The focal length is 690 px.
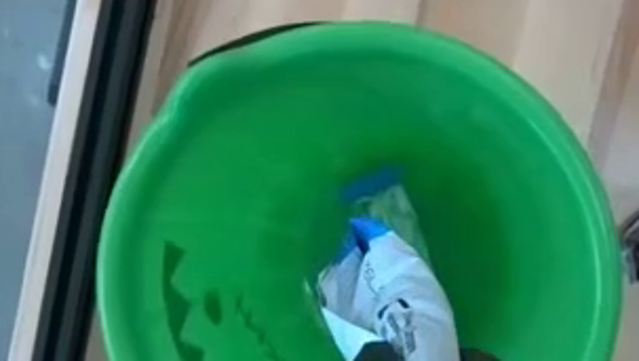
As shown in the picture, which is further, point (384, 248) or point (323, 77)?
point (323, 77)

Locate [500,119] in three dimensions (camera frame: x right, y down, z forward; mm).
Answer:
(60, -20, 225)

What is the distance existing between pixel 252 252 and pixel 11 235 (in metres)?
1.08

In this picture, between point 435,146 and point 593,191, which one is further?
point 435,146

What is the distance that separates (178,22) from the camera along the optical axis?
36.7 cm

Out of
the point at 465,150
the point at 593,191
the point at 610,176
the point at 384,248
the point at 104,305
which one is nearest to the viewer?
the point at 384,248

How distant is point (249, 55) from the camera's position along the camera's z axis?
0.22 metres

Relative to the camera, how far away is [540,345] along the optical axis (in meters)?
0.24

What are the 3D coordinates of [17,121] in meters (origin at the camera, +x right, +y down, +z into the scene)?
(-0.534, -0.101, 1.271)

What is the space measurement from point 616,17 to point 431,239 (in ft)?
0.46

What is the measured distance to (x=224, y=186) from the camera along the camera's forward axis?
28.1cm

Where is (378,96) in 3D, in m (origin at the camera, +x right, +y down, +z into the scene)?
(0.023, -0.032, 0.265)

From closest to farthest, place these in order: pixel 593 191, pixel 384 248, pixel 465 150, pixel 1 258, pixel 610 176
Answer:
pixel 384 248, pixel 593 191, pixel 465 150, pixel 610 176, pixel 1 258

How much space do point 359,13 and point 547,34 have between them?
3.67 inches

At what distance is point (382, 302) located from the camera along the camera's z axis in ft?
0.41

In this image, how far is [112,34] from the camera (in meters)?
0.36

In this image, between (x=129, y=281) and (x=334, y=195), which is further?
(x=334, y=195)

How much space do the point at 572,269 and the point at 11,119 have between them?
1.24 m

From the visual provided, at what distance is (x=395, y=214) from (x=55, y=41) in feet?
3.57

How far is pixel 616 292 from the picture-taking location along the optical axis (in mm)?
202

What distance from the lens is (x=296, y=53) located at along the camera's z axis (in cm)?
22.0

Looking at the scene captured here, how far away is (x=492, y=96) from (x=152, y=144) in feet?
0.36

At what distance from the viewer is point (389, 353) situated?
10.0cm
